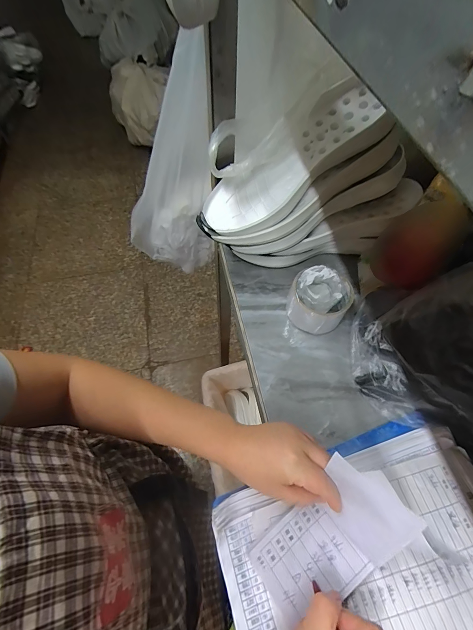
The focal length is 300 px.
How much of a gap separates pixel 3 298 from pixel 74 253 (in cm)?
42.6

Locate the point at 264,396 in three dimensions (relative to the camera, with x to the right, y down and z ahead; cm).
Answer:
(3.7, 10.8, 40.2)

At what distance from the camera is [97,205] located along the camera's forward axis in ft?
6.729

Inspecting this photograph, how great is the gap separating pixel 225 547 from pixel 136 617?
9.0 cm

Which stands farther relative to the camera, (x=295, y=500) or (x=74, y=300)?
(x=74, y=300)

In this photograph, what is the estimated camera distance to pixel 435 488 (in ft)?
1.108

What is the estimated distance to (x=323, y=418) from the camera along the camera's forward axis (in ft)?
1.272

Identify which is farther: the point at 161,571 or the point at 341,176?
the point at 341,176

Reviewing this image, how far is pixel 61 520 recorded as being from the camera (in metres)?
0.198

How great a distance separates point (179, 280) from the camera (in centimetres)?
172.2

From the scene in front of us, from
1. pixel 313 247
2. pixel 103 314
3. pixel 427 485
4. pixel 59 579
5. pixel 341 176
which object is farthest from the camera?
pixel 103 314

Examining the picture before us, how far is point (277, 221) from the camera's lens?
41.5cm

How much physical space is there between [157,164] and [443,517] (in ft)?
1.965

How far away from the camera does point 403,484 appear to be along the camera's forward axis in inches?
13.37

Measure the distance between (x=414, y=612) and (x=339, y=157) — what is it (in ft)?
1.668

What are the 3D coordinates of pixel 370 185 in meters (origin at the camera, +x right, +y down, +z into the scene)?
(0.198, -0.192, 0.447)

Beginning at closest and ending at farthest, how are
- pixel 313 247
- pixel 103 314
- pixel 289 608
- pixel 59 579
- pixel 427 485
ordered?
pixel 59 579 → pixel 289 608 → pixel 427 485 → pixel 313 247 → pixel 103 314

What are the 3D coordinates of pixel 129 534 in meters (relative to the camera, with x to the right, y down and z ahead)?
(-0.100, 0.205, 0.283)

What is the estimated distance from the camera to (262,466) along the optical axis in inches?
11.52

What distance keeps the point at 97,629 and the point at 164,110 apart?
1.764ft

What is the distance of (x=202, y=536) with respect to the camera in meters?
0.671

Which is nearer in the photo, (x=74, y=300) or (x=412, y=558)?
(x=412, y=558)

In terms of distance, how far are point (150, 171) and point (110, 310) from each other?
1246mm
